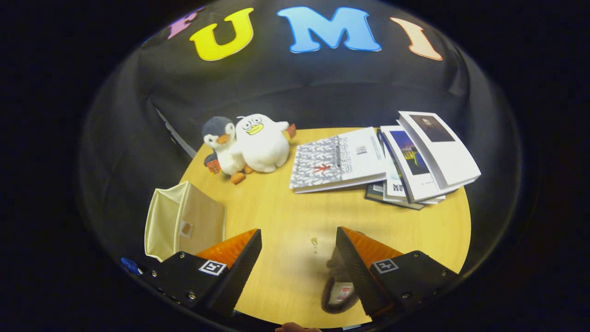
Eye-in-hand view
Q1. Give me the depth of the plush penguin @ <263, 143>.
A1. 40.9 cm.

Q2. For a two-finger grasp, how wide is the plush penguin @ <263, 143>?
A2. 15.1 cm.

